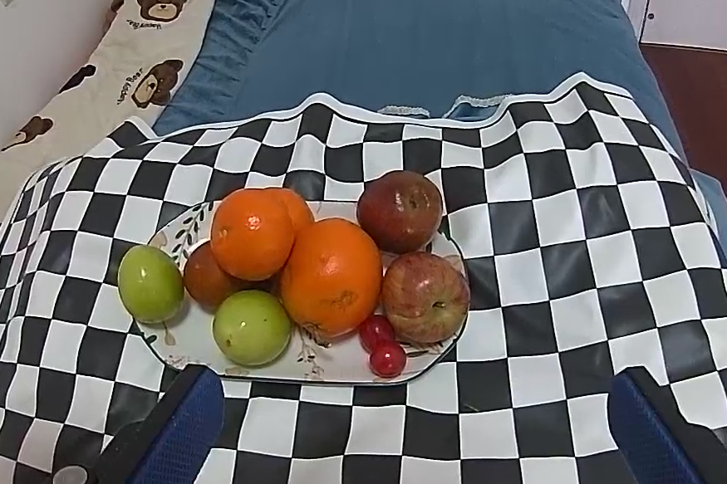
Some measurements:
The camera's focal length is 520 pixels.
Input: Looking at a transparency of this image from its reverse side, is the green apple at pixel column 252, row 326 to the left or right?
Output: Right.
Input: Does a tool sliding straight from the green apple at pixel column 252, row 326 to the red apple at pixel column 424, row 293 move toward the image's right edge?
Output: Yes.
